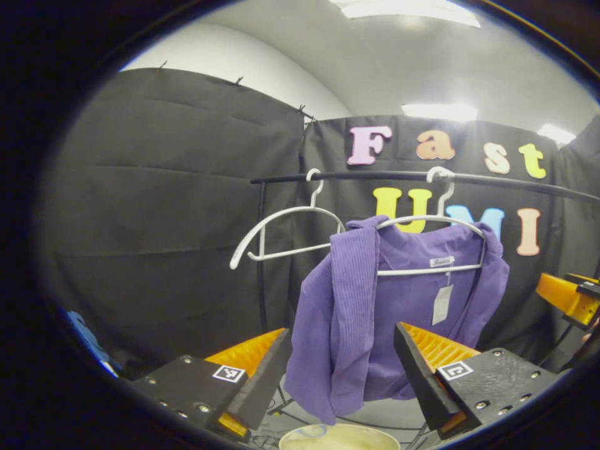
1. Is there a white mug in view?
no
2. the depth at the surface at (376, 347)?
roughly 0.295 m
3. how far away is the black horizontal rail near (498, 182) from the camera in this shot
roughly 0.193 m
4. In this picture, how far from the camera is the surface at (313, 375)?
roughly 0.243 m
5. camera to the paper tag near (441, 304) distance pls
roughly 0.287 m
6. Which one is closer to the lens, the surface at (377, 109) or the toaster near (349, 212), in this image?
I can't answer that: there isn't a toaster in the photo.
